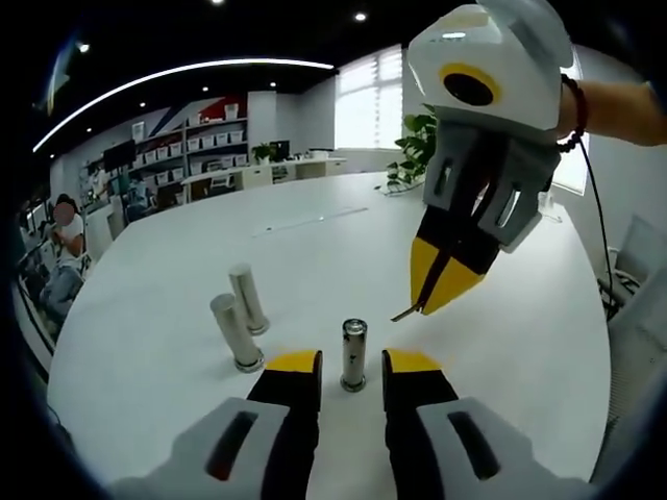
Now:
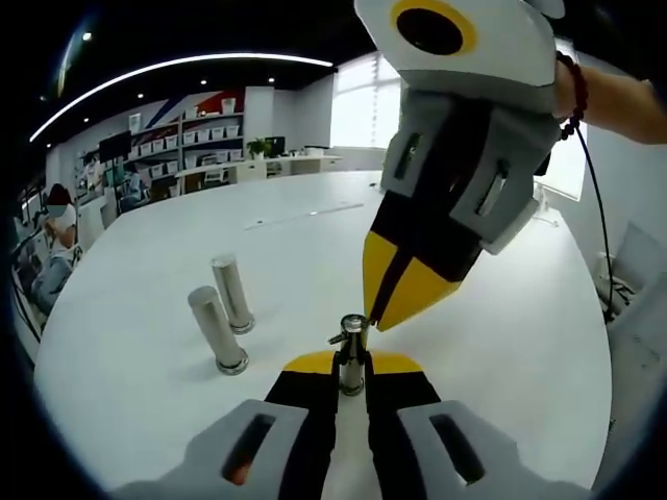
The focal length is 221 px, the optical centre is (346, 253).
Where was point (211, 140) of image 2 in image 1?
[215, 146]
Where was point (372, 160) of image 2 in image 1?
[377, 162]
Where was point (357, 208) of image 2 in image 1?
[364, 212]
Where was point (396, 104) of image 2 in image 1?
[398, 105]
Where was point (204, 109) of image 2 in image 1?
[208, 116]
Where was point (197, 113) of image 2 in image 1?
[200, 119]
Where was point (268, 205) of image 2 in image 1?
[276, 212]
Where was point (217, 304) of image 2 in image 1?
[236, 309]
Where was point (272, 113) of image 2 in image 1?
[275, 117]
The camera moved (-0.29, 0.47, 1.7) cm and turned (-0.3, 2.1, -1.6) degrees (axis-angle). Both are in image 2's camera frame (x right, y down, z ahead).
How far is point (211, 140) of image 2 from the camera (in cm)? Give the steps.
Same point in image 1: (215, 146)
Lens distortion: too large to triangulate
Estimated depth ≈ 382.4 cm
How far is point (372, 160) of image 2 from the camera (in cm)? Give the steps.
Same point in image 1: (377, 162)
Lens distortion: too large to triangulate
Estimated depth ≈ 332.7 cm
